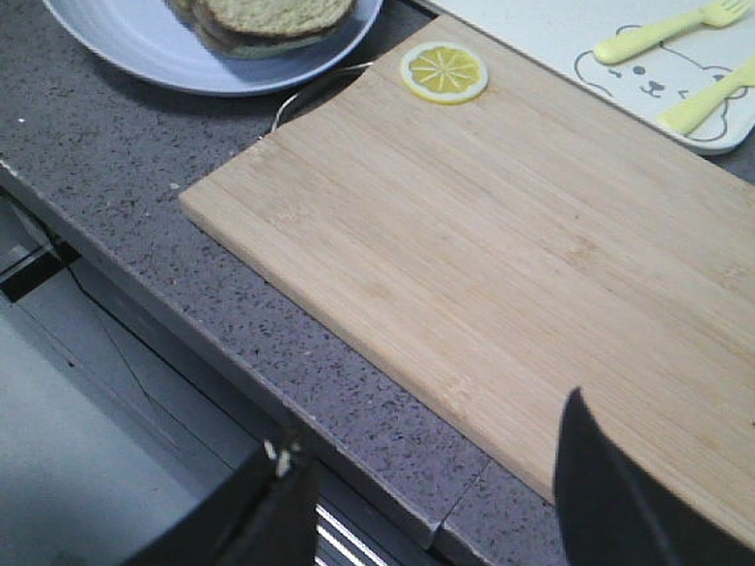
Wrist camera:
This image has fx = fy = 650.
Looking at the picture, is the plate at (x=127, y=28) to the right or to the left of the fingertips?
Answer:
Left.
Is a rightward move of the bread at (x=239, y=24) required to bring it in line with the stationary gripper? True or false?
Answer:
True.
